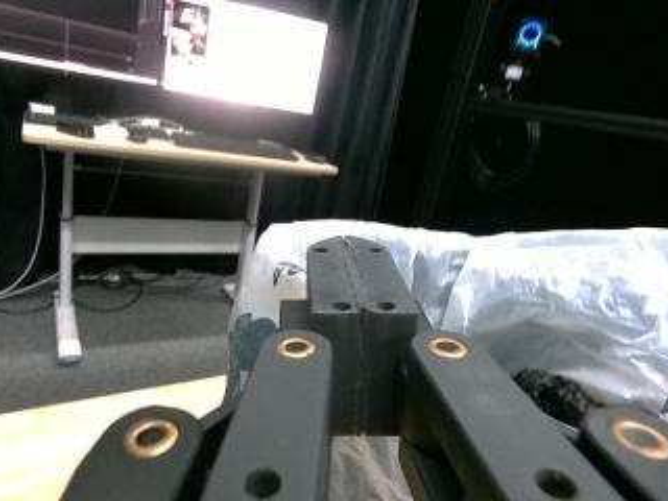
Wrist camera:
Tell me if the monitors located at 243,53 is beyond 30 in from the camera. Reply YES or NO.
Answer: YES
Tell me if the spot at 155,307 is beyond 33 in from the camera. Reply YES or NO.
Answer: YES
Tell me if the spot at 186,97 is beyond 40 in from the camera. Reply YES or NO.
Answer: YES
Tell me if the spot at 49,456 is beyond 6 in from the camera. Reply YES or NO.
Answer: YES
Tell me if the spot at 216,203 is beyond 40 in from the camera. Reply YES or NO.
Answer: YES
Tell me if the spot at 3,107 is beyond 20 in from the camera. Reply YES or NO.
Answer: YES
